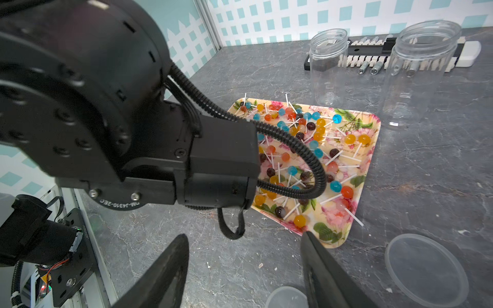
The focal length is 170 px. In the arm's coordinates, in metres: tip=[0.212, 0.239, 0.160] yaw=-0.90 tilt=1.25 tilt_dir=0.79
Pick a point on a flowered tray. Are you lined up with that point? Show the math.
Flowered tray: at (324, 215)
Spot straight below the gripper: (289, 288)
Offset right in the picture ≈ 0.058 m
Offset up in the picture ≈ 0.069 m
Picture right, in the arm's axes = (cos(yaw), sin(yaw)) = (cos(-0.90), sin(-0.90)) = (0.622, -0.783)
Picture up, in the arm's axes = (-sin(yaw), cos(yaw)) = (0.783, 0.622)
Move = offset right · picture right + offset up · picture up = 0.058 · (0.622, -0.783) + 0.069 · (0.783, 0.622) = (0.090, -0.002) m
New position = tip + move = (0.212, 0.239) + (0.090, -0.002) = (0.302, 0.237) m
Length of the move = √(0.090² + (-0.002)²) = 0.090 m
Lined up (within 0.02 m)? 0.090 ≥ 0.02, so no
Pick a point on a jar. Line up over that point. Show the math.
Jar: at (425, 46)
Spot straight below the gripper: (289, 288)
Offset right in the picture ≈ 0.207 m
Offset up in the picture ≈ 0.187 m
Picture right, in the arm's axes = (cos(yaw), sin(yaw)) = (cos(-0.90), sin(-0.90)) = (0.622, -0.783)
Picture up, in the arm's axes = (-sin(yaw), cos(yaw)) = (0.783, 0.622)
Move = offset right · picture right + offset up · picture up = 0.207 · (0.622, -0.783) + 0.187 · (0.783, 0.622) = (0.275, -0.046) m
New position = tip + move = (0.212, 0.239) + (0.275, -0.046) = (0.487, 0.193) m
Length of the move = √(0.275² + (-0.046)²) = 0.279 m
Lined up to begin with (within 0.02 m)? 0.279 ≥ 0.02, so no
